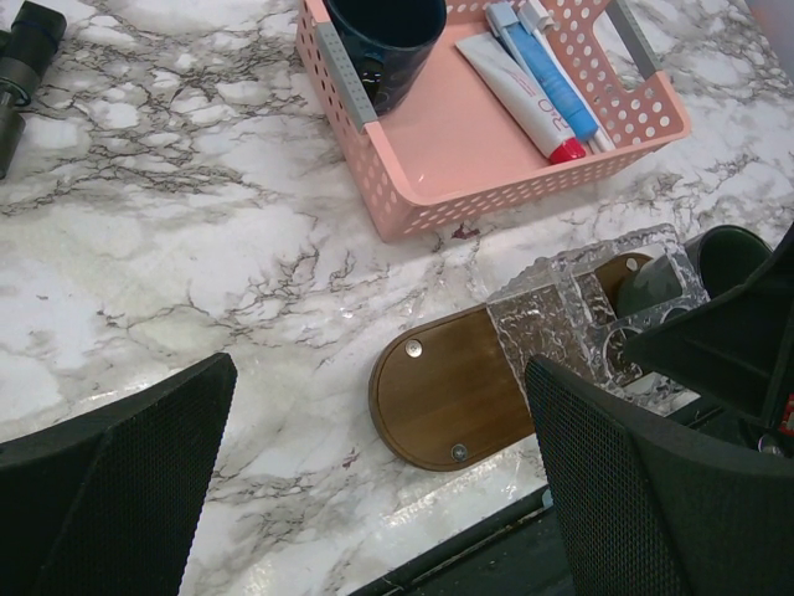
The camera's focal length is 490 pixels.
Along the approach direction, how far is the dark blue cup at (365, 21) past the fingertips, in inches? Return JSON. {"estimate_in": 13.8}
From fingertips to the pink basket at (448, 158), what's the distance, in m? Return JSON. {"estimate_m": 0.315}
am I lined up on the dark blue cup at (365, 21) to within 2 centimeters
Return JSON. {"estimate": false}
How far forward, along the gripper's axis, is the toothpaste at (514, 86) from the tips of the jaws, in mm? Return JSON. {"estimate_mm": 356}
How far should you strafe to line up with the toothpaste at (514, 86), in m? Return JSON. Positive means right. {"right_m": 0.111}
